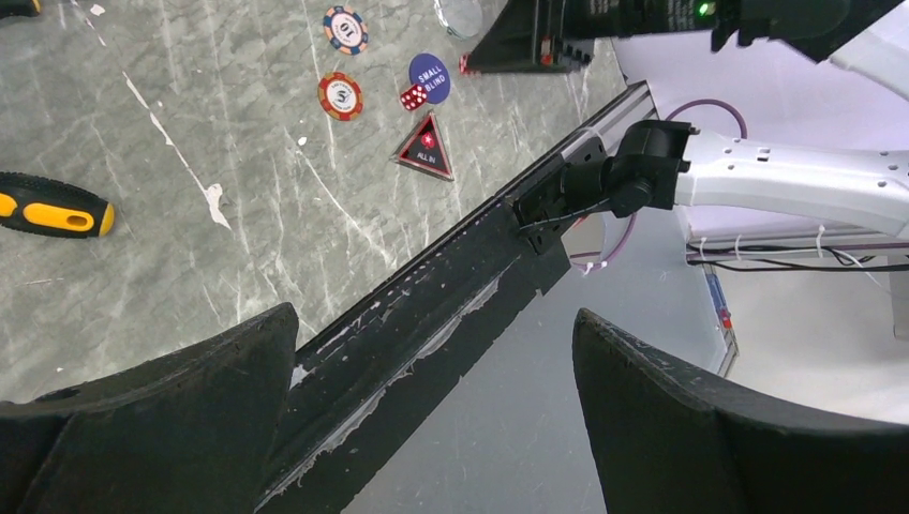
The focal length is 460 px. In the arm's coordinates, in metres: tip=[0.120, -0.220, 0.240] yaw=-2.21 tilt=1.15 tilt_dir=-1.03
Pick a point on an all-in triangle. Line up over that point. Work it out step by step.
All-in triangle: at (421, 154)
Going straight down, the gripper lands at: (228, 311)
Error right in the image ≈ 0.155 m
Error up in the image ≈ 0.147 m
Image right, in the arm's axes = (cos(yaw), sin(yaw)) = (cos(-2.21), sin(-2.21)) = (-0.597, -0.803)
Image up, in the arm's axes = (-sin(yaw), cos(yaw)) = (0.803, -0.597)
Move = error right × image right + error up × image up = 0.155 × (-0.597, -0.803) + 0.147 × (0.803, -0.597) = (0.026, -0.212) m
Goal = tip + move = (0.120, -0.220) + (0.026, -0.212) = (0.146, -0.432) m
Distance to move = √(0.026² + (-0.212)²) = 0.214 m
Lined up already (within 0.02 m)? 0.214 ≥ 0.02, so no
